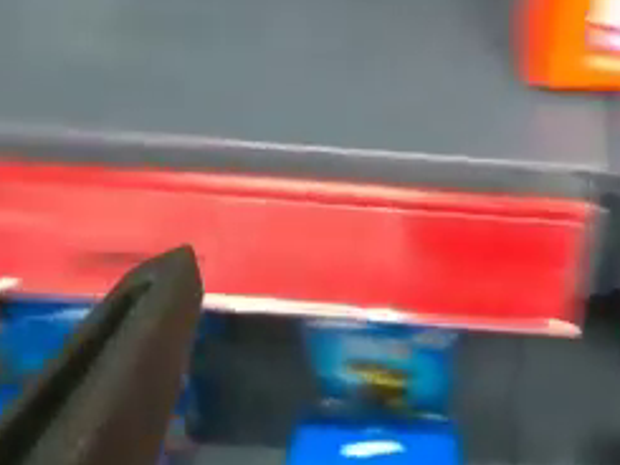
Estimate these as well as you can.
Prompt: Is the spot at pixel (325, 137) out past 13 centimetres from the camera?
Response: yes

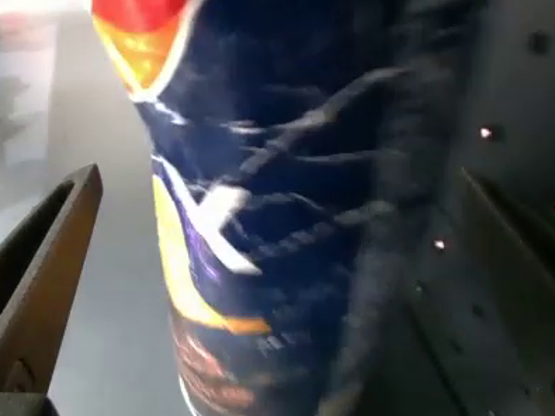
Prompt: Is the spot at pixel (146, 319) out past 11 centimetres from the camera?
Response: yes

